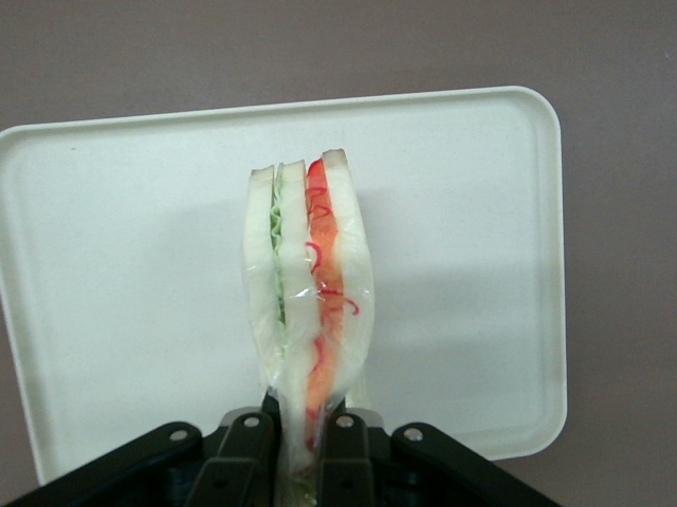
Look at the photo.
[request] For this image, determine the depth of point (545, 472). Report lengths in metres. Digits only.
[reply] 0.318
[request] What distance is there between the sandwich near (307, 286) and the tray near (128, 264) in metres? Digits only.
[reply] 0.195
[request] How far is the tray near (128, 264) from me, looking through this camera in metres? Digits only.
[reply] 0.277
